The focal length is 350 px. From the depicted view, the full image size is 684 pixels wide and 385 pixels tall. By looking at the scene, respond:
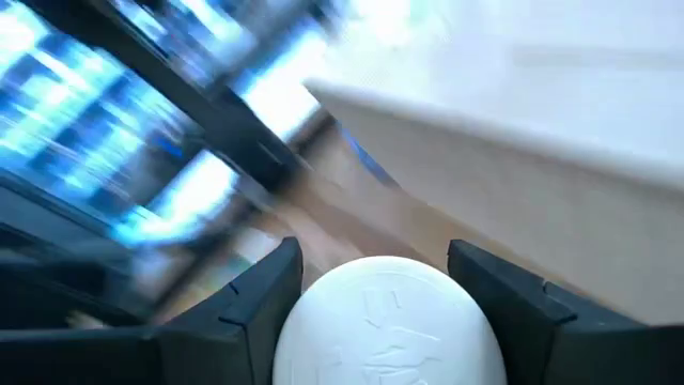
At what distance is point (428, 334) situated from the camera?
0.07 metres

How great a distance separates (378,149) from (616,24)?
0.967ft

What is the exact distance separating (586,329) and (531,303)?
11 millimetres

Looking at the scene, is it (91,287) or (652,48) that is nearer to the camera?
(652,48)

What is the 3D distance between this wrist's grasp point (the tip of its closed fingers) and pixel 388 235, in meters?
0.36

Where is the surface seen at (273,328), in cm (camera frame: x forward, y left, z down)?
(7.6, 1.7, 3.0)

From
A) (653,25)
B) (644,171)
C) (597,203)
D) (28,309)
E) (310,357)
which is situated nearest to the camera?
(310,357)

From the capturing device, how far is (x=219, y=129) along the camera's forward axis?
581 mm

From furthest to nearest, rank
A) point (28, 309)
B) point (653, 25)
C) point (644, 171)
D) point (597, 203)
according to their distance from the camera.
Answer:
1. point (28, 309)
2. point (653, 25)
3. point (597, 203)
4. point (644, 171)

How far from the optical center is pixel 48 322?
53.3cm

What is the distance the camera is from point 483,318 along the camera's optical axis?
78 millimetres

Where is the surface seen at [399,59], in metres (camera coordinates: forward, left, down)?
(0.366, -0.053, -0.143)

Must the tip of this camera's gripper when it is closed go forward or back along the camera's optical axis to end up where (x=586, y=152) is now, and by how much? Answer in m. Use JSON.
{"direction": "forward", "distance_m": 0.029}

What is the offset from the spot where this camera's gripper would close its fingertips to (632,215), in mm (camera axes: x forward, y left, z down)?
(38, -111, -10)

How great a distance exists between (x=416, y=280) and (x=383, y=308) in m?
0.01

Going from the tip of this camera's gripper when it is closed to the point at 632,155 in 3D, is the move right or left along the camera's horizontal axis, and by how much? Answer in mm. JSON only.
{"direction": "right", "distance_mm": 94}

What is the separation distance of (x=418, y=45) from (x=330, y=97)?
5.48 inches

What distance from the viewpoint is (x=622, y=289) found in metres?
0.23

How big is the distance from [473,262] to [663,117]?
398mm

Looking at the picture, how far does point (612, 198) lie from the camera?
146 millimetres

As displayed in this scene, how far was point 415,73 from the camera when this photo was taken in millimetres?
379

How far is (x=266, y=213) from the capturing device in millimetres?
677

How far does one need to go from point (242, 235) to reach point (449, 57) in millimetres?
479

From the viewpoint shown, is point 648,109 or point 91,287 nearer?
point 648,109

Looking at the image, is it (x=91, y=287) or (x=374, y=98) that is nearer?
(x=374, y=98)

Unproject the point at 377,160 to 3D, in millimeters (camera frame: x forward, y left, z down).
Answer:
(390, -32, -38)

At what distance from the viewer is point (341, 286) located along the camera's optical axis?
8.0 cm
